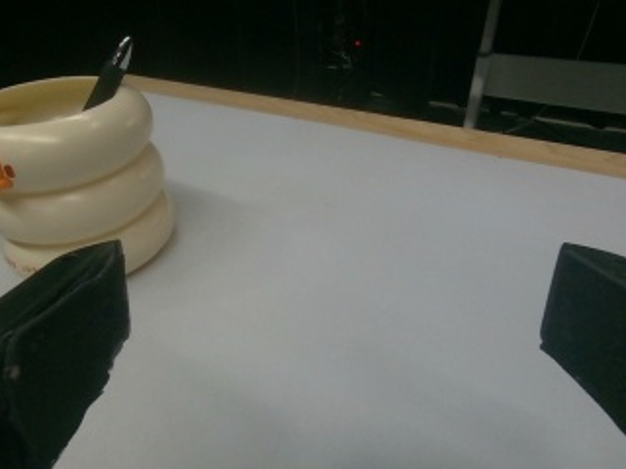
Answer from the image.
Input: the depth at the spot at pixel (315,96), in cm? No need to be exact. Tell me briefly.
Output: The spot at pixel (315,96) sits 178 cm from the camera.
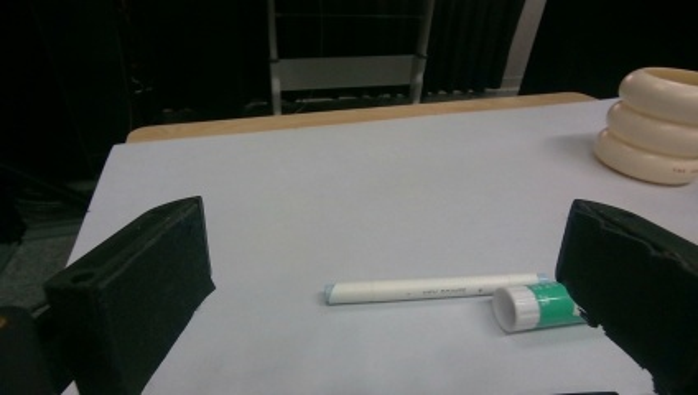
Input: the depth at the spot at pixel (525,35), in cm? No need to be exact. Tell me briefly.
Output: The spot at pixel (525,35) sits 249 cm from the camera.
